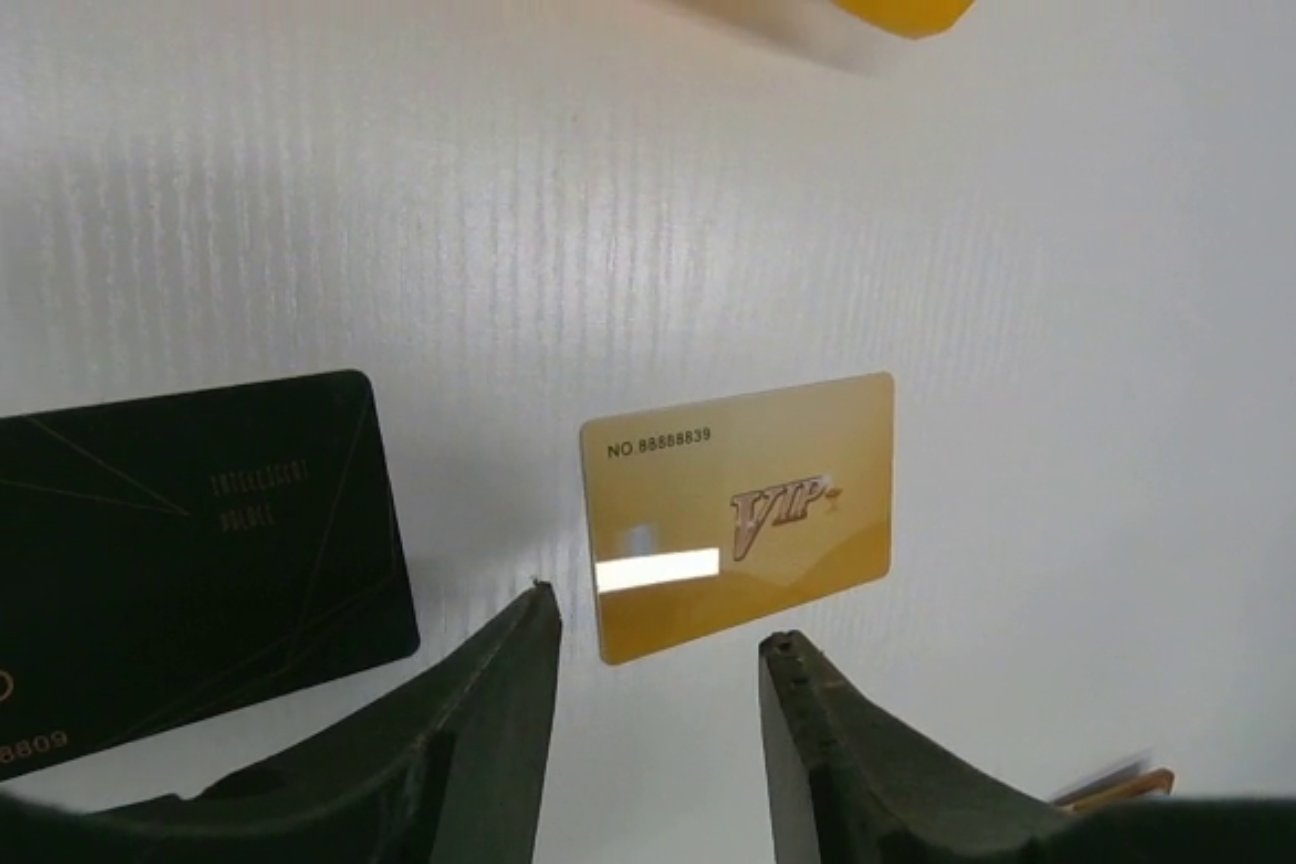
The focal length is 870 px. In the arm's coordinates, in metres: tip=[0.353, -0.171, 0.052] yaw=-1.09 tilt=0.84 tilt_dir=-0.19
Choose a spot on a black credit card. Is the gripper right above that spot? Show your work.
Black credit card: at (195, 557)
Where the gripper would land: (570, 596)
Gap right in the image ≈ -0.065 m
Gap up in the image ≈ 0.019 m
Image right, in the arm's axes = (cos(yaw), sin(yaw)) = (cos(-1.09), sin(-1.09)) = (0.462, -0.887)
Image up, in the arm's axes = (-sin(yaw), cos(yaw)) = (0.887, 0.462)
Move = gap right · image right + gap up · image up = -0.065 · (0.462, -0.887) + 0.019 · (0.887, 0.462) = (-0.013, 0.066) m
New position = tip + move = (0.353, -0.171) + (-0.013, 0.066) = (0.340, -0.105) m
Length of the move = √((-0.013)² + 0.066²) = 0.067 m
Lined up (within 0.02 m)? 0.067 ≥ 0.02, so no
